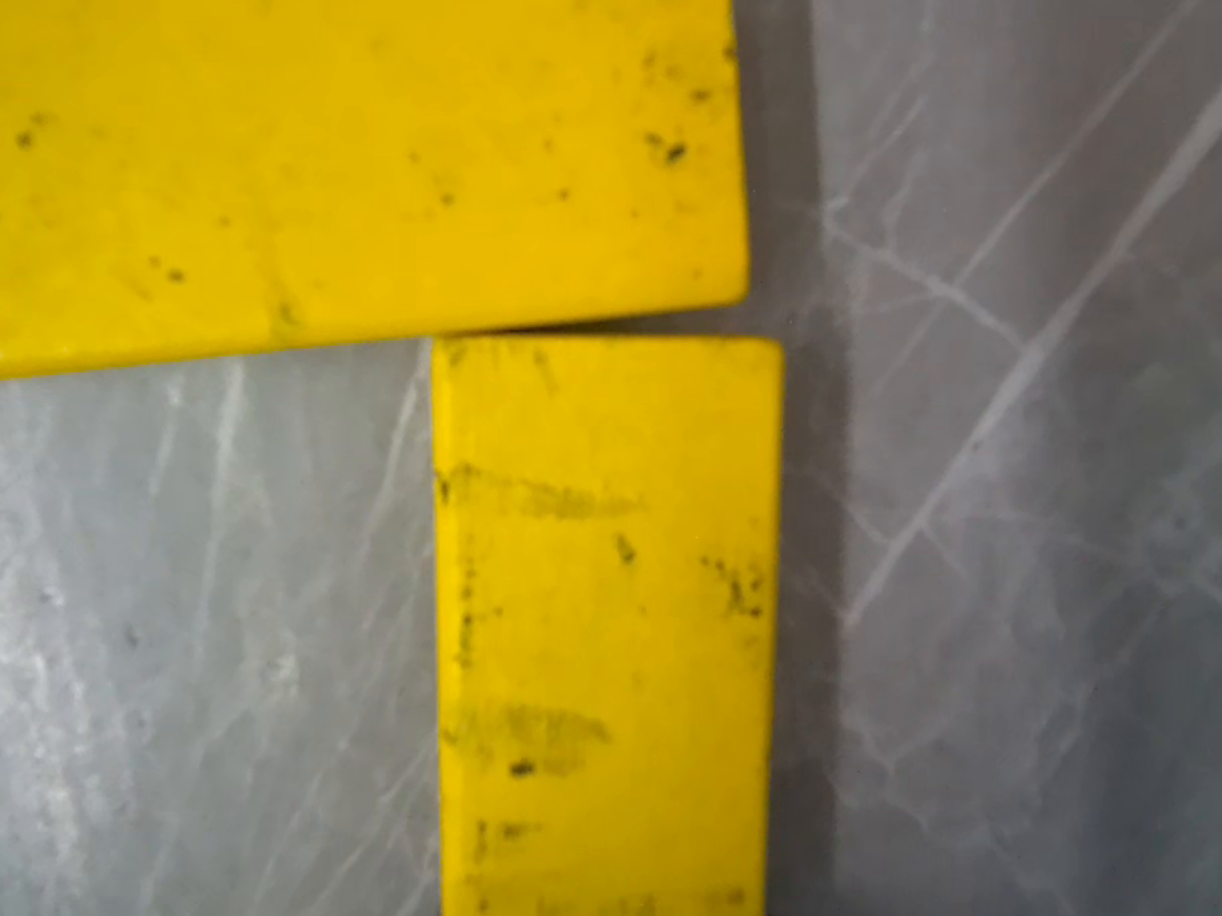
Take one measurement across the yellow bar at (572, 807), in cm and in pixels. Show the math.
True span ≈ 2.9 cm
Edges: (440, 807), (767, 807)
Span in the image = 767 − 440 = 327 px
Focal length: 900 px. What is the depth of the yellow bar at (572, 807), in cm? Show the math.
Distance = focal length × true span / span in the image = 900 × 2.9 / 327 = 8.0 cm
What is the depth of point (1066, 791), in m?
0.100
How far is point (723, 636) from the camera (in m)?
0.078
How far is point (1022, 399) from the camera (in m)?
0.093
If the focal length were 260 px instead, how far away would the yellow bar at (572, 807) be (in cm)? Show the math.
Distance = focal length × true span / span in the image = 260 × 2.9 / 327 = 2.3 cm
